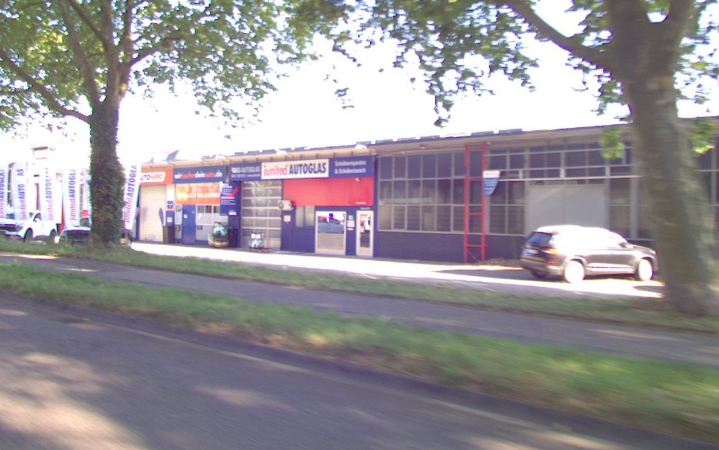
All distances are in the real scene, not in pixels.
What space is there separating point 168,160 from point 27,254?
47469 millimetres

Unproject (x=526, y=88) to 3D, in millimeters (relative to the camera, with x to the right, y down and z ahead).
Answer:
(4315, -3448, 16257)

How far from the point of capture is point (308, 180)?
32.3 meters

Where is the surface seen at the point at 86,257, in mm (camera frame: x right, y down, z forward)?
(-9061, 1042, 20166)

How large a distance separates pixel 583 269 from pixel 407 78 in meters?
8.65

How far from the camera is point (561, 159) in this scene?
961 inches

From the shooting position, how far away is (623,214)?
75.9 ft

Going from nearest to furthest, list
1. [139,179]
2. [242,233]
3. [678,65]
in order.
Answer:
[678,65] → [139,179] → [242,233]

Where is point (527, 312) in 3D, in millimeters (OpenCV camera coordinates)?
(2506, 1272, 9543)

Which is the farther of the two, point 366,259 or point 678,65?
point 366,259

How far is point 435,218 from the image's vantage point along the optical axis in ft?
91.5

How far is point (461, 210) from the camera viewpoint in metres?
29.5

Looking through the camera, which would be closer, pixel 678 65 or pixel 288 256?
pixel 678 65

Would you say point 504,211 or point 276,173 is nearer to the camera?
point 504,211

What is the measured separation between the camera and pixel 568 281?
19575 mm

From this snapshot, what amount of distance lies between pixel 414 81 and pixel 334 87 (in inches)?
147

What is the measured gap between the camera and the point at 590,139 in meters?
23.5

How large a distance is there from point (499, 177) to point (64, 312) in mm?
19236

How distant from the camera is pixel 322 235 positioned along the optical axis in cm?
3467

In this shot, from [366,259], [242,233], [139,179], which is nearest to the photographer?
[139,179]

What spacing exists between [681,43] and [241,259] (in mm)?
29140

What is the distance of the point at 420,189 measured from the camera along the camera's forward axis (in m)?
28.2

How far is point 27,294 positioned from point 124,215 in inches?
266
